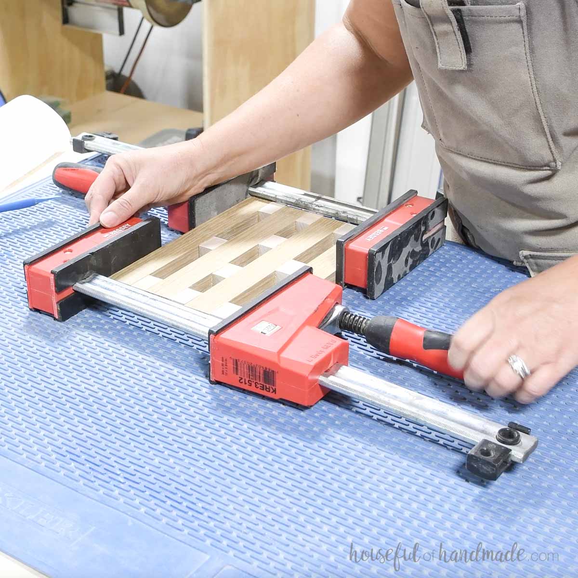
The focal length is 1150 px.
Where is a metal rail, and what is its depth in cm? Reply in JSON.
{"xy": [330, 378], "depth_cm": 88.4}
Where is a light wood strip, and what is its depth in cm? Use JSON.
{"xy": [263, 268], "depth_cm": 103.2}
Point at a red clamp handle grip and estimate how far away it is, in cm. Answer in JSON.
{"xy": [411, 343], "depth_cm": 91.1}
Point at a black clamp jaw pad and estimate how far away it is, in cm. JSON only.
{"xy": [85, 263], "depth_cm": 99.5}
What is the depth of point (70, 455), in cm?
84.2
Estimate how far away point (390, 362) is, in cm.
93.9
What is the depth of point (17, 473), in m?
0.827
